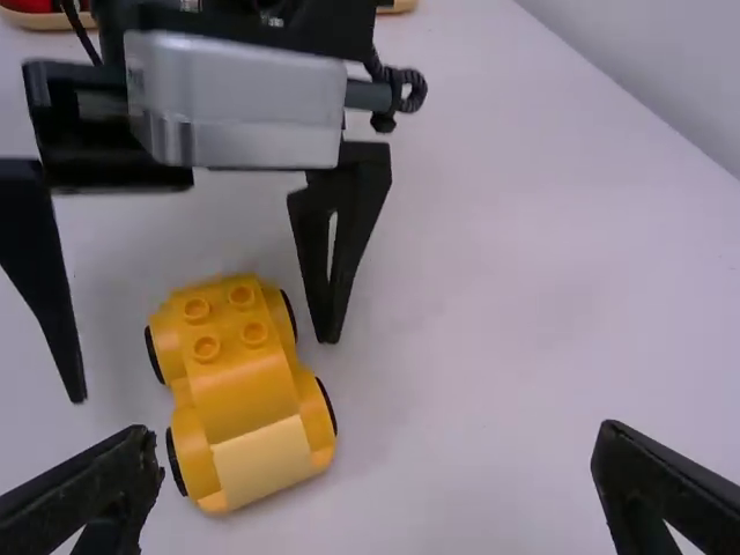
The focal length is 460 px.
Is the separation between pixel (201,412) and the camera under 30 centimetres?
yes

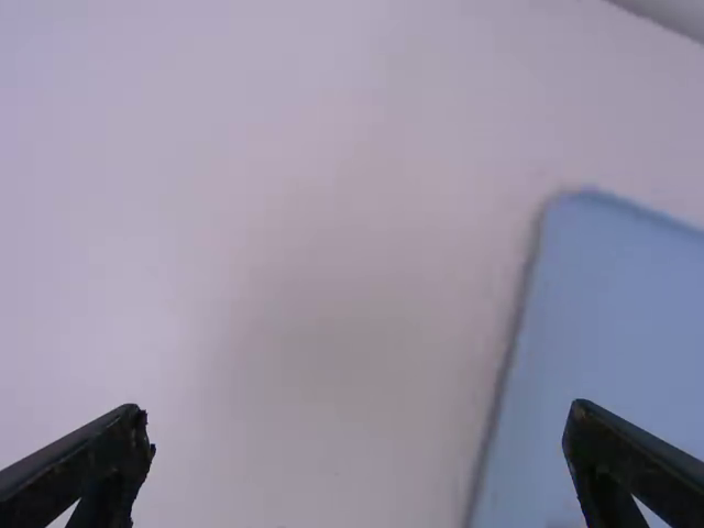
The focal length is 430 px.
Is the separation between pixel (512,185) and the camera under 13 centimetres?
no

